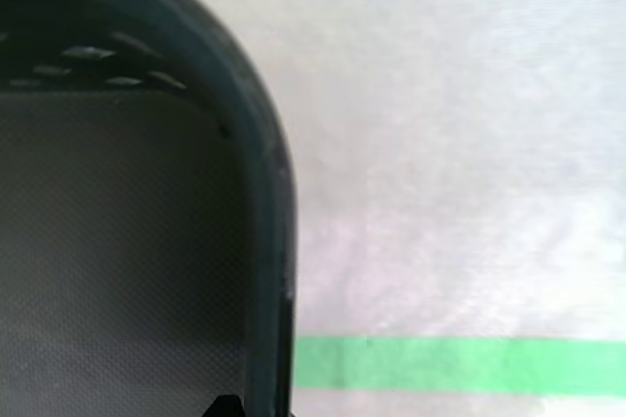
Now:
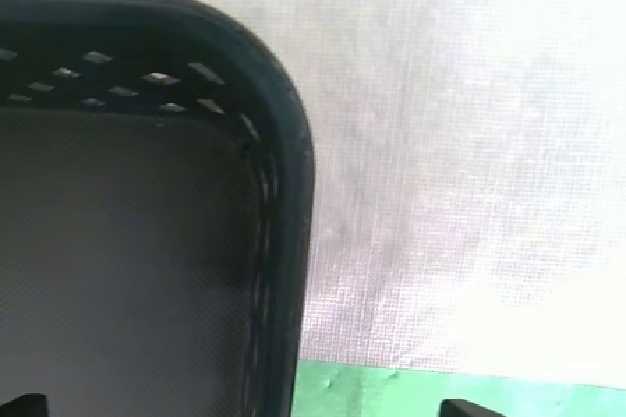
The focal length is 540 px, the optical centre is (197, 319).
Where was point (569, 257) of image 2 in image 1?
[493, 239]
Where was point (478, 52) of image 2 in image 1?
[405, 94]
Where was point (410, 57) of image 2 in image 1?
[355, 102]
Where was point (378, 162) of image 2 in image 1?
[339, 180]
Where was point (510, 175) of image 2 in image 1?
[440, 180]
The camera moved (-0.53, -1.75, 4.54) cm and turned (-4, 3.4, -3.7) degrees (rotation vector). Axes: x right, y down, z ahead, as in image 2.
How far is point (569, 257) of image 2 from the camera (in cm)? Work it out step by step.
Match in image 1: (493, 239)
Lens distortion: small
Without the rotation = (493, 239) rotated by (4, -3.4, 3.7) degrees = (461, 221)
Parallax in x = 461 - 569 = -108 px
Pixels from centre = 461 - 197 = 264 px
Depth = (focal length · move right - pixels from centre · move ahead) / parallax = (540 · (-0.53) - 264 · 4.54) / (-108) = (-286.2 - 1198.56) / (-108) = -1484.76 / (-108) = 13.7 cm
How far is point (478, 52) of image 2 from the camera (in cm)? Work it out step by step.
Match in image 1: (405, 94)
Lens distortion: small
Without the rotation = (405, 94) rotated by (4, -3.4, 3.7) degrees = (390, 67)
Parallax in x = 390 - 478 = -88 px
Pixels from centre = 390 - 197 = 193 px
Depth = (focal length · move right - pixels from centre · move ahead) / parallax = (540 · (-0.53) - 193 · 4.54) / (-88) = (-286.2 - 876.22) / (-88) = -1162.42 / (-88) = 13.2 cm
